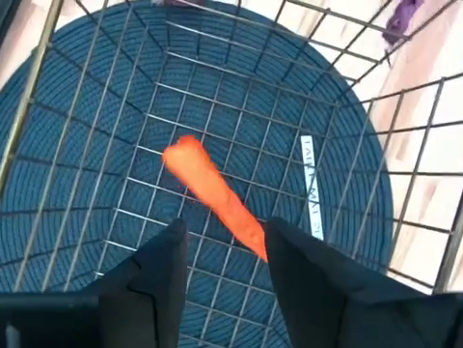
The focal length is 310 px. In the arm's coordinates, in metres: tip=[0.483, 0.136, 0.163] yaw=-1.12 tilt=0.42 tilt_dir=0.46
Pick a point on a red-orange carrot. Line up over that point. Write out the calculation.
Red-orange carrot: at (214, 194)
Going straight down, the gripper lands at: (212, 213)
Gap right in the picture ≈ 0.002 m
Gap up in the picture ≈ 0.015 m
Picture right, in the arm's axes = (cos(yaw), sin(yaw)) = (cos(-1.12), sin(-1.12)) = (0.436, -0.900)
Picture up, in the arm's axes = (-sin(yaw), cos(yaw)) = (0.900, 0.436)
Move = gap right * picture right + gap up * picture up = 0.002 * (0.436, -0.900) + 0.015 * (0.900, 0.436) = (0.014, 0.005) m
New position = tip + move = (0.483, 0.136) + (0.014, 0.005) = (0.497, 0.141) m
Length of the move = sqrt(0.014^2 + 0.005^2) = 0.015 m
Already lined up (within 0.02 m)? 0.015 < 0.02, so yes
